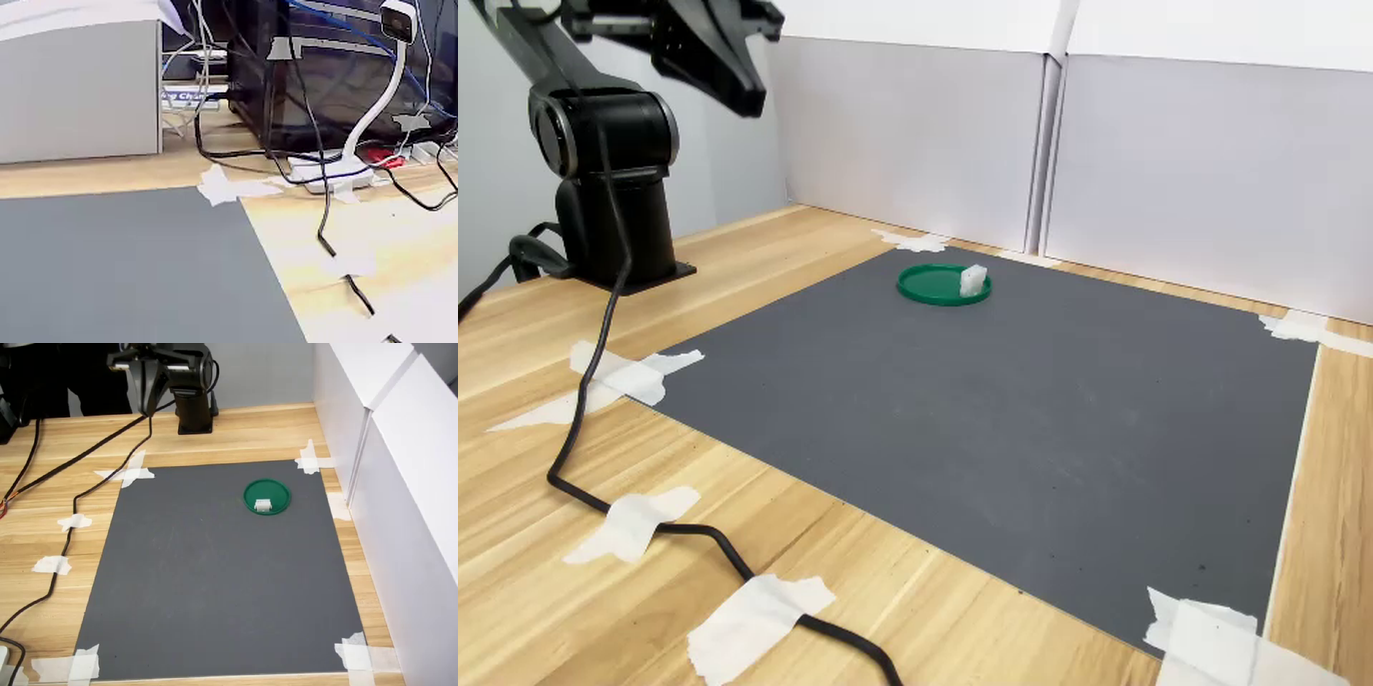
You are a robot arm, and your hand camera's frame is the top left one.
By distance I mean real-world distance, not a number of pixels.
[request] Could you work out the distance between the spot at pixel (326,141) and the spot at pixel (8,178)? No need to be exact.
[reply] That's roughly 47 centimetres.
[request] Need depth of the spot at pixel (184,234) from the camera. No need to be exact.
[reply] It's about 37 centimetres away.
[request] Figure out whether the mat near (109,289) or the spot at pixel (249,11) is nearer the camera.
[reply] The mat near (109,289) is nearer the lens.
